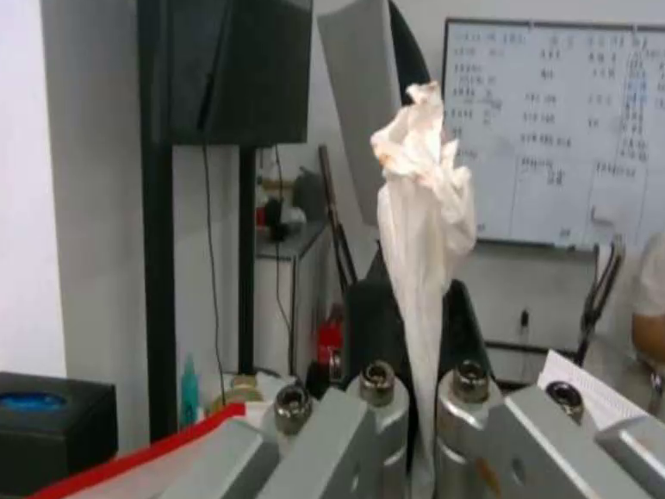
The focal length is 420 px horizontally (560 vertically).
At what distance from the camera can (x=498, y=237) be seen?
2461 mm

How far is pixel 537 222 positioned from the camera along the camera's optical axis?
2.42 m

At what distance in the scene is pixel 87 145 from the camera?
74.2 cm

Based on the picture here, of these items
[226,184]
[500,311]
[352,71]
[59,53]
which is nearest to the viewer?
[59,53]

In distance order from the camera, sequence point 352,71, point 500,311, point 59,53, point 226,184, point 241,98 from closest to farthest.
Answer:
point 59,53 < point 241,98 < point 226,184 < point 352,71 < point 500,311

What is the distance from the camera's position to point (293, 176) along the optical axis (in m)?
2.75

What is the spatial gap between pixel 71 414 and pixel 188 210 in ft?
1.62

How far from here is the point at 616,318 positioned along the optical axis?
168.6 centimetres

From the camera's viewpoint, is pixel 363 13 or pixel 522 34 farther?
pixel 522 34

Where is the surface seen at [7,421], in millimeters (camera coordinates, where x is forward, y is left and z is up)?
(615, 460, -184)

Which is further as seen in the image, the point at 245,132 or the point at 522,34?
the point at 522,34

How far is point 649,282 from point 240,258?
58.46 inches

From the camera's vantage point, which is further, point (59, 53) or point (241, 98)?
point (241, 98)

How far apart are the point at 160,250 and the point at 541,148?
2.24 metres

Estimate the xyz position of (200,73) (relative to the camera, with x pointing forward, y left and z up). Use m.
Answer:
(0.790, 0.239, 0.240)

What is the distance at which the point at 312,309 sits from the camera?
7.474 feet

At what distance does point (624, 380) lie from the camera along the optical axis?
1.61 meters

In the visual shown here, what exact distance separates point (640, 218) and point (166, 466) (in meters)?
2.87

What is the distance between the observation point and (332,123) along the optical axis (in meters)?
2.71

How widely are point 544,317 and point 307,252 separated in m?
1.71

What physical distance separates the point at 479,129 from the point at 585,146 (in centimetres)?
61.5

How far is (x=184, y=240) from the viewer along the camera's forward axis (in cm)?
105.0

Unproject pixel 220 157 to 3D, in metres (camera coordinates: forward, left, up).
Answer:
(1.174, 0.304, 0.187)
